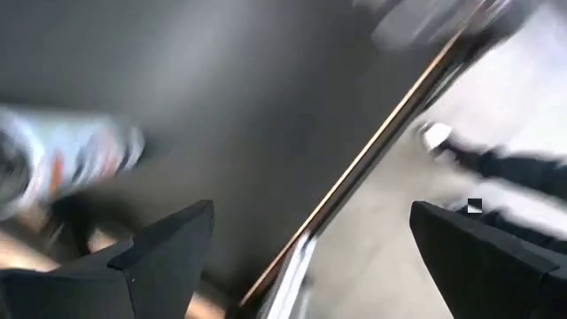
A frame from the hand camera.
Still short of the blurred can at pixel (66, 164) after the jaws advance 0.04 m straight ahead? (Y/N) Y
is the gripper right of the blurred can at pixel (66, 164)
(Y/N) Y
